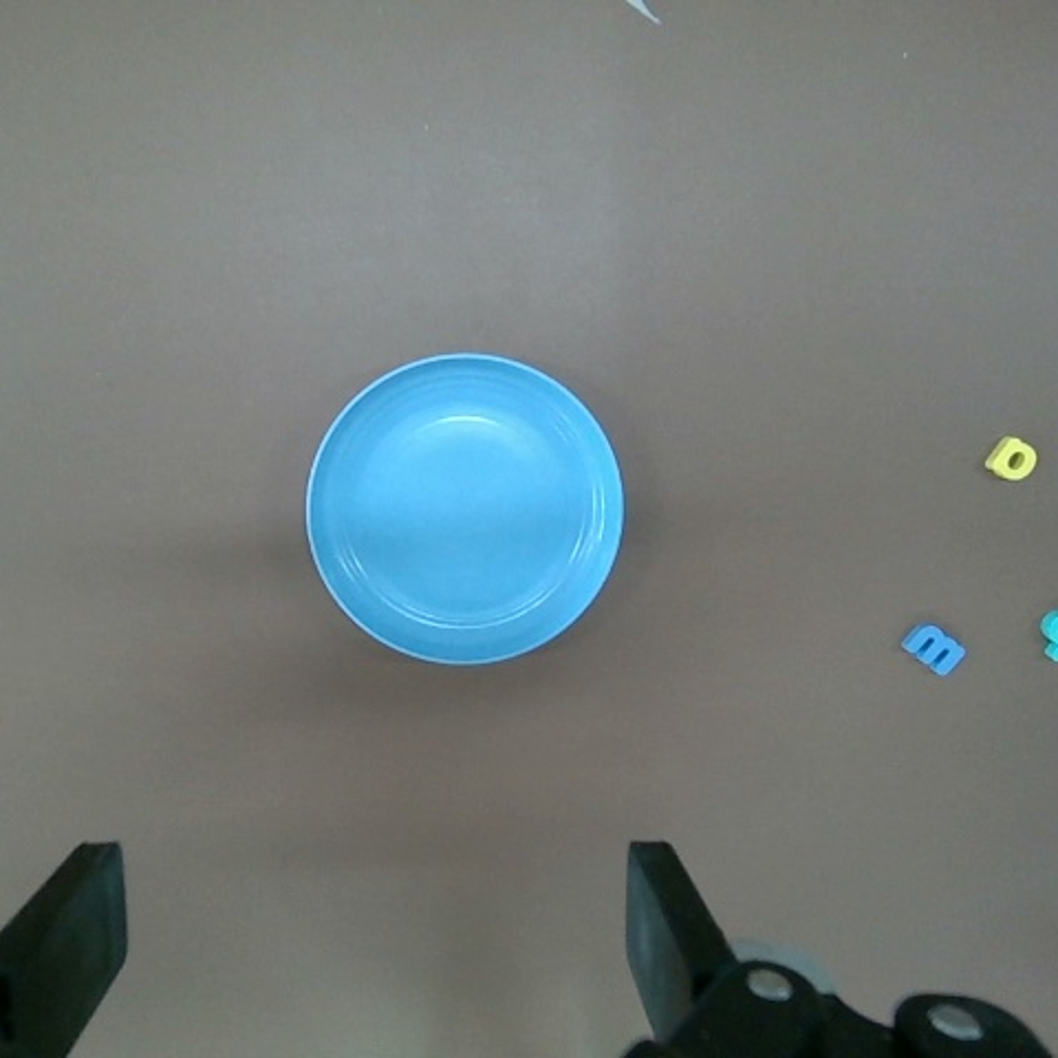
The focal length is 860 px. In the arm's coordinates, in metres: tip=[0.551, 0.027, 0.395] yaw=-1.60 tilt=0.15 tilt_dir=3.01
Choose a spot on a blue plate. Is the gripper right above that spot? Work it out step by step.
Blue plate: pixel (463, 508)
Where the gripper would land: (424, 488)
Offset right in the image ≈ 0.025 m
Offset up in the image ≈ -0.013 m
Image right, in the arm's axes = (cos(yaw), sin(yaw)) = (cos(-1.60), sin(-1.60)) = (-0.029, -1.000)
Image up, in the arm's axes = (-sin(yaw), cos(yaw)) = (1.000, -0.029)
Move = offset right × image right + offset up × image up = 0.025 × (-0.029, -1.000) + (-0.013) × (1.000, -0.029) = (-0.014, -0.025) m
New position = tip + move = (0.551, 0.027) + (-0.014, -0.025) = (0.537, 0.002) m
Distance to move = √((-0.014)² + (-0.025)²) = 0.029 m
Lined up (within 0.02 m)? 0.029 ≥ 0.02, so no
